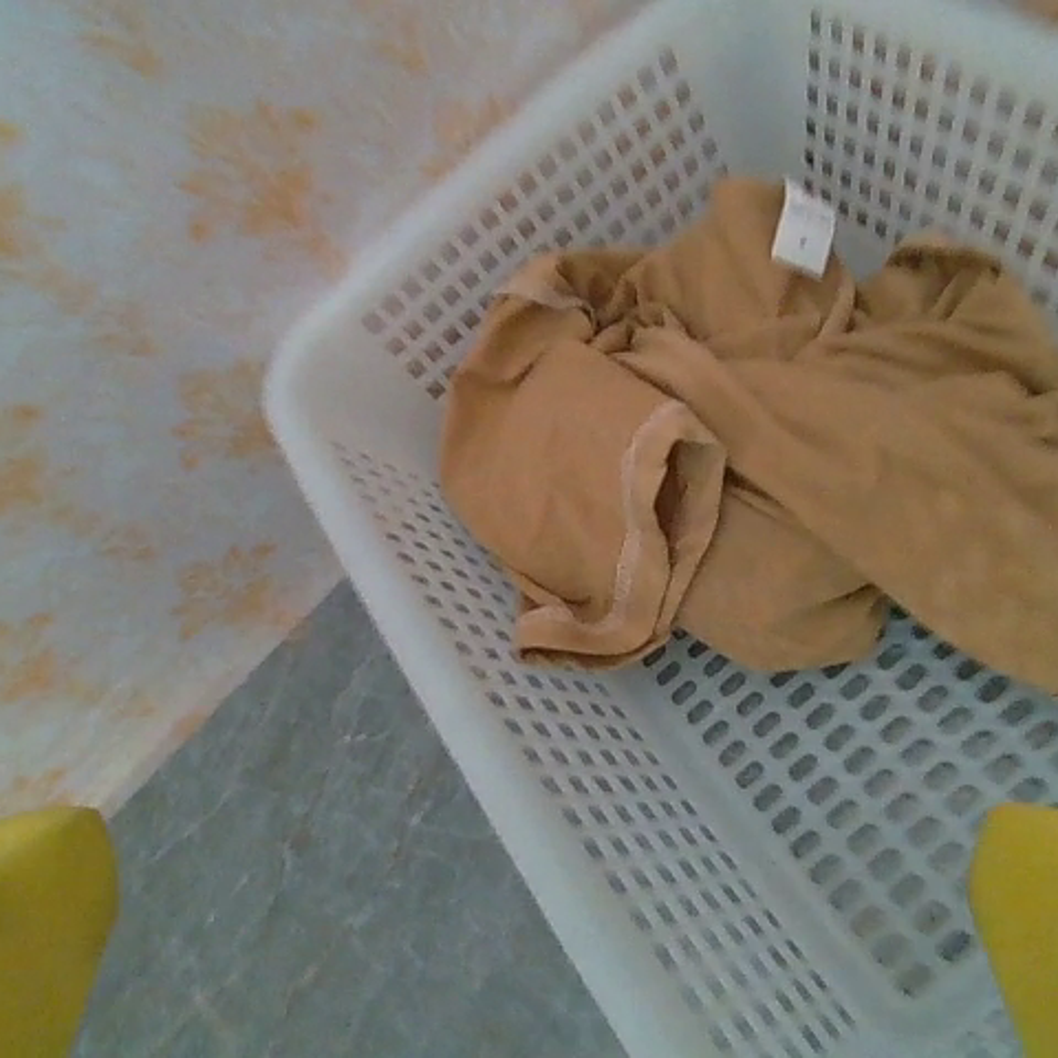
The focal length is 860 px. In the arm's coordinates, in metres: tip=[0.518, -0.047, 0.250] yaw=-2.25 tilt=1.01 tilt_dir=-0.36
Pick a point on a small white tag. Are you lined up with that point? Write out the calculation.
Small white tag: at (805, 232)
Spot straight below the gripper: (849, 926)
Error right in the picture ≈ 0.030 m (measured parallel to the ground, though from here the point appears left of the landing spot)
Error up in the picture ≈ 0.224 m
Picture right, in the arm's axes = (cos(yaw), sin(yaw)) = (cos(-2.25), sin(-2.25)) = (-0.628, -0.778)
Picture up, in the arm's axes = (-sin(yaw), cos(yaw)) = (0.778, -0.628)
Move = error right * picture right + error up * picture up = 0.030 * (-0.628, -0.778) + 0.224 * (0.778, -0.628) = (0.155, -0.164) m
Goal = tip + move = (0.518, -0.047) + (0.155, -0.164) = (0.673, -0.211) m
Length of the move = sqrt(0.155^2 + (-0.164)^2) = 0.226 m
Lined up (within 0.02 m)? 0.226 >= 0.02, so no
